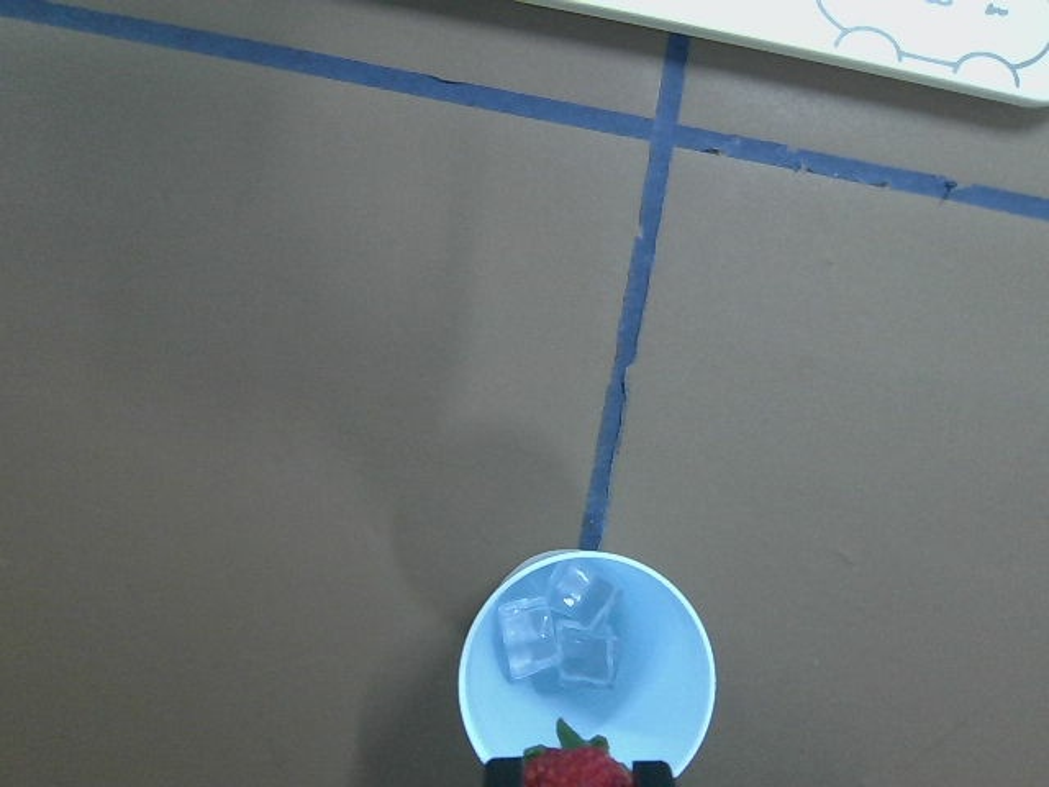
From the image, estimate how long the ice near column 526, row 622 really is. A rough figure will do.
I'd guess 0.03 m.
Edge to edge, how wide is the ice near column 526, row 622? A rough figure will do.
Best guess: 0.02 m.
